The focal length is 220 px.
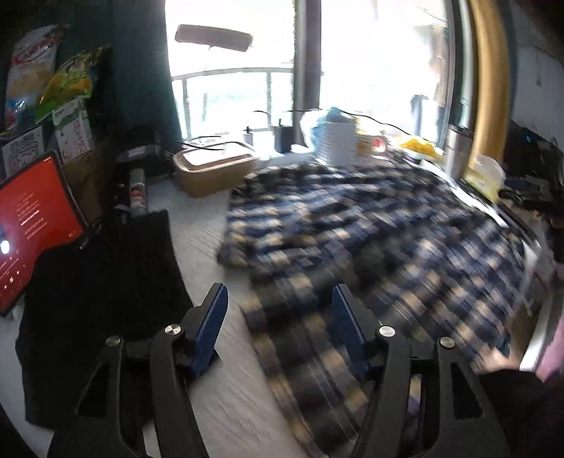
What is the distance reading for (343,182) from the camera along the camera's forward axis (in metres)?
0.40

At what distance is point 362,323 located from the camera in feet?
0.26

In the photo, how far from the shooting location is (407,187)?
37.1 centimetres

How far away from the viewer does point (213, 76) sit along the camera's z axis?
144.7 centimetres

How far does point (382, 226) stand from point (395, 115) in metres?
2.19

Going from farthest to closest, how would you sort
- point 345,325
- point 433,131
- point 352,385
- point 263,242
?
1. point 433,131
2. point 263,242
3. point 352,385
4. point 345,325

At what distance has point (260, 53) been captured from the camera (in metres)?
1.44

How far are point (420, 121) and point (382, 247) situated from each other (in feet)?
6.63

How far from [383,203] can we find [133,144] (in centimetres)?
46.7

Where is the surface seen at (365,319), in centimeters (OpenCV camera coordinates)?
(3.5, 3.5, 8.0)

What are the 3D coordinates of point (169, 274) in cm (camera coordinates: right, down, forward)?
(-11.6, 4.2, 20.2)

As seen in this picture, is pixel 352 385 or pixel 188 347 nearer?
pixel 188 347

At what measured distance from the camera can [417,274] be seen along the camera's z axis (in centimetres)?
20.5

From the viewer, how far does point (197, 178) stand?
0.34 metres

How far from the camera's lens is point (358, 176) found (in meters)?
0.41

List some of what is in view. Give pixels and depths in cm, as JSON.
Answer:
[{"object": "plaid pants", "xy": [370, 240], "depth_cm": 21.7}]

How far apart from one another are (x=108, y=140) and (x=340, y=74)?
2.30 metres

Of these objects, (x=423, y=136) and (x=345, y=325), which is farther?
(x=423, y=136)
